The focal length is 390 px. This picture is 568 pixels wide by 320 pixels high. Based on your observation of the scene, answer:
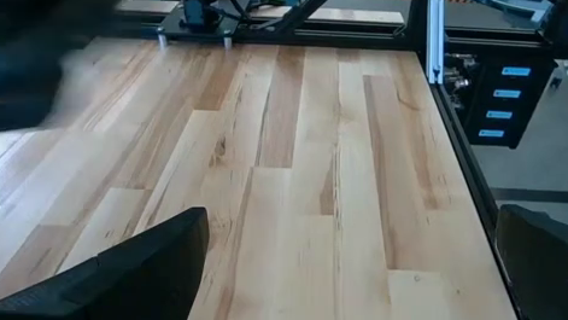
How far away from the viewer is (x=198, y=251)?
0.331ft

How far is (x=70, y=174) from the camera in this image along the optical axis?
16.42 inches

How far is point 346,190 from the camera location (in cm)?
39.2

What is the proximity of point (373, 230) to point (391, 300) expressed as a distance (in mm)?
70

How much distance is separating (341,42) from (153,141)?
1.176 ft

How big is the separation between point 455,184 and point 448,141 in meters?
0.074

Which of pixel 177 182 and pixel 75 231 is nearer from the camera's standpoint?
pixel 75 231

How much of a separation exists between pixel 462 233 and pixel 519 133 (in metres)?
0.467

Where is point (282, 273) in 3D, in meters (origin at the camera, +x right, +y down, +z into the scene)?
(0.000, 0.092, 0.320)

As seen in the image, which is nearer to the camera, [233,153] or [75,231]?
[75,231]

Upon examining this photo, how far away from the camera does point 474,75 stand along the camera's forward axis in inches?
25.97

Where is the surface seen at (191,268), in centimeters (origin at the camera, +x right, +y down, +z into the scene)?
(-2.2, 2.6, 9.7)

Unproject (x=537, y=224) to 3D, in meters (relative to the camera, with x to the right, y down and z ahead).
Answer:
(0.059, 0.015, 0.085)

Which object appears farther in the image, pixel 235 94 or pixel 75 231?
pixel 235 94

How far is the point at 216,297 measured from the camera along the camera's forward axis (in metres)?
0.305

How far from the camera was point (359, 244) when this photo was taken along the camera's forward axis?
34.0 centimetres

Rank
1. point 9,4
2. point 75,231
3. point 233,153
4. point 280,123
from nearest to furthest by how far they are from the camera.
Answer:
point 9,4
point 75,231
point 233,153
point 280,123

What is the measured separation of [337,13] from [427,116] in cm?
33.8

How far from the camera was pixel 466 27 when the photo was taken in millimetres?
677

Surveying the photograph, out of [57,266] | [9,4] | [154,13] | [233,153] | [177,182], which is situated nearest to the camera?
[9,4]

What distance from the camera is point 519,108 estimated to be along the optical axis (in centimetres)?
67.0

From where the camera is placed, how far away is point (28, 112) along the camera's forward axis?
14.7cm

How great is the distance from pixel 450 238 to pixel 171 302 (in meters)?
0.311
